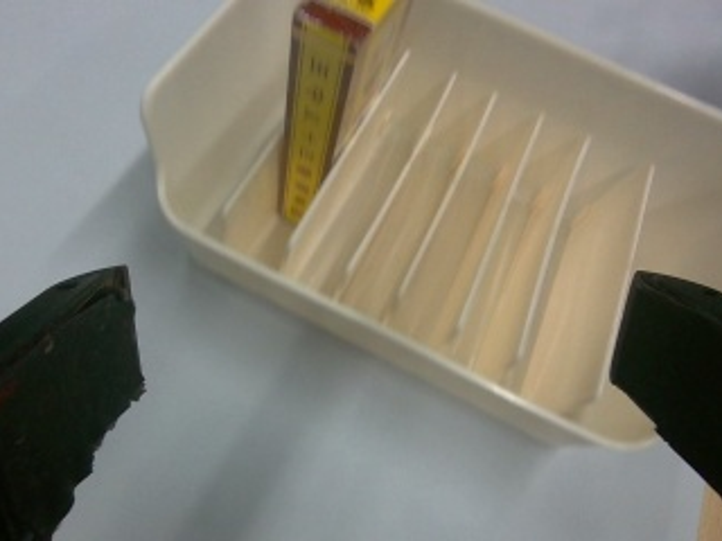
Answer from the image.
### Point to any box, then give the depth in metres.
319,102, 0.175 metres

